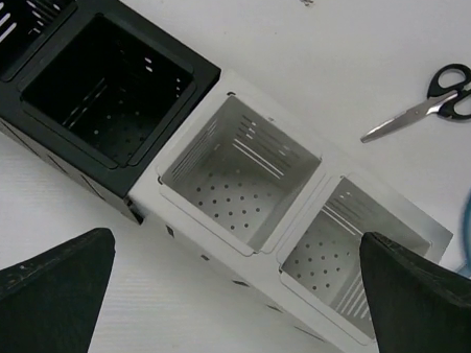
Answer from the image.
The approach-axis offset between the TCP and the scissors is 0.275 metres.
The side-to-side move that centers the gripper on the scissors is 0.214 metres right.
